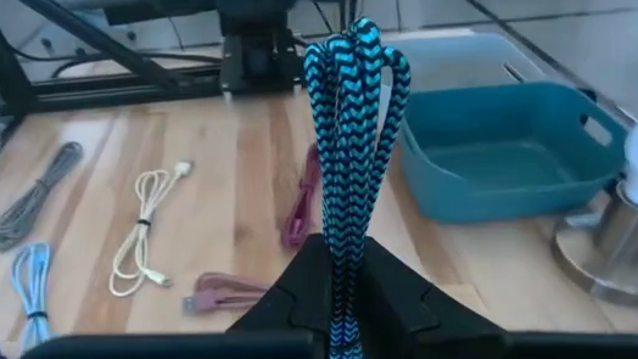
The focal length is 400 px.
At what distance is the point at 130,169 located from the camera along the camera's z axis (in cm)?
47.8

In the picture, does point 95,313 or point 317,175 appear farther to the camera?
point 317,175

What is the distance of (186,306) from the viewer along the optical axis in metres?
0.33

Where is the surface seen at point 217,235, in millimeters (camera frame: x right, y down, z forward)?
(-103, 57, 397)

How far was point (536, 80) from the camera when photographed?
17.80 inches

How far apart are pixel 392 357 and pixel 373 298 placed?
1.3 cm

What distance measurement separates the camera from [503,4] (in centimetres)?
332.2

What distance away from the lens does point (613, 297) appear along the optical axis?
0.33m

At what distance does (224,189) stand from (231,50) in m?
0.30

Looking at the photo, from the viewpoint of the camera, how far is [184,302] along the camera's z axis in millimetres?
335

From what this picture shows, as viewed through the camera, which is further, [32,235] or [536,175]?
[536,175]

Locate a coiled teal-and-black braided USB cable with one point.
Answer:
[352, 110]

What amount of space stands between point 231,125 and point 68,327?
312 millimetres

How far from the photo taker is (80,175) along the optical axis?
1.548 feet

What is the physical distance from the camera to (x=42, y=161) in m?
0.49

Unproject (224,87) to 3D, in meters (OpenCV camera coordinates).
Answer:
(-0.138, -0.135, 0.576)

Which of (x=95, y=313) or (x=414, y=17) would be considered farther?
(x=414, y=17)

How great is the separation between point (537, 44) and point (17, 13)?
9.912ft
